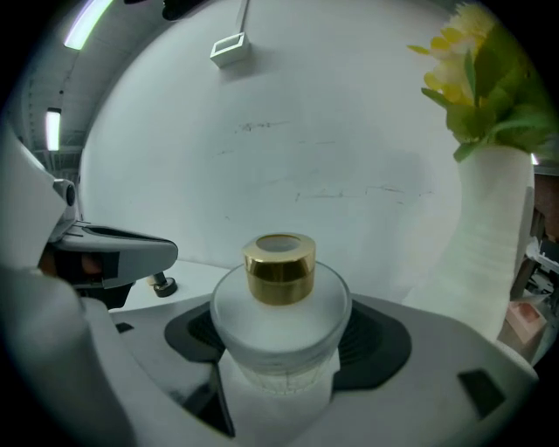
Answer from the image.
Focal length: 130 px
Checking the spot at pixel [208, 149] against the spot at pixel [162, 182], the farther from the camera turns out to be the spot at pixel [162, 182].
The depth of the spot at pixel [210, 276] is 10.6 in.
The distance from the camera to the spot at pixel [260, 188] comes out to 9.9 in.
Depth comparison of the spot at pixel [253, 219] and the spot at pixel [360, 161]: the farther is the spot at pixel [253, 219].
The spot at pixel [274, 209] sits 10.1 in from the camera.
